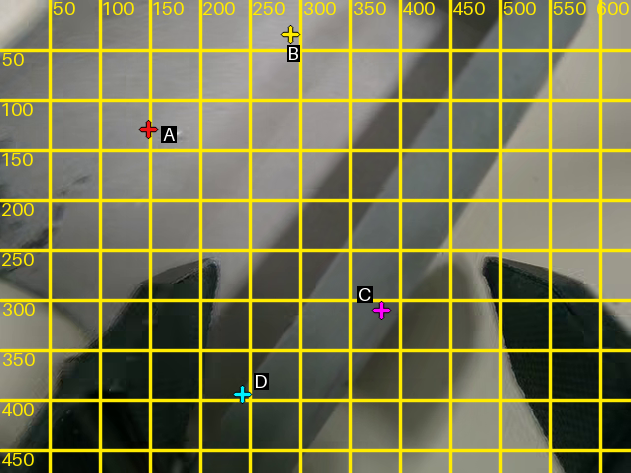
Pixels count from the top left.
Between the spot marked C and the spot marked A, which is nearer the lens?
In this photo, of the spot marked A and the spot marked C, the one closer to the camera is the spot marked C.
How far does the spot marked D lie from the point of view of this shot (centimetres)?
The spot marked D has a depth from the camera of 7.3 cm.
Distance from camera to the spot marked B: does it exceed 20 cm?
No
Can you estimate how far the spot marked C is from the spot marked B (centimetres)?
The spot marked B and the spot marked C sit about 10.6 cm from each other.
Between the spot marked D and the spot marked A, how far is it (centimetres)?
The distance of the spot marked A from the spot marked D is about 9.5 cm.
